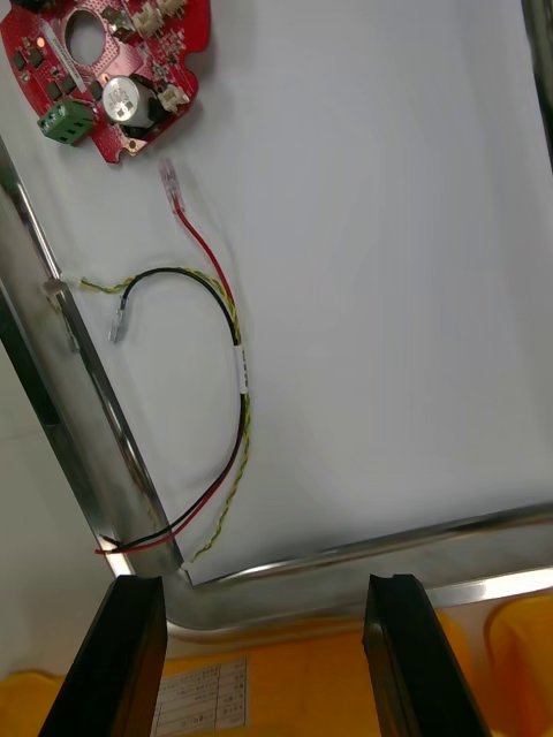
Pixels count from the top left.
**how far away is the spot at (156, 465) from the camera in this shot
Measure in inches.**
Measured from the camera, the spot at (156, 465) is 9.1 inches away.

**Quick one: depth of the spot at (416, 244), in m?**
From the lens, the spot at (416, 244) is about 0.189 meters away.

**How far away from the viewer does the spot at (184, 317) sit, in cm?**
Measured from the camera, the spot at (184, 317) is 20.8 centimeters away.

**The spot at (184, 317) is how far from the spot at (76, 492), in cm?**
The 3D distance between the spot at (76, 492) and the spot at (184, 317) comes to 9.4 centimeters.

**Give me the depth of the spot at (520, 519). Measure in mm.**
The spot at (520, 519) is at a depth of 213 millimeters.

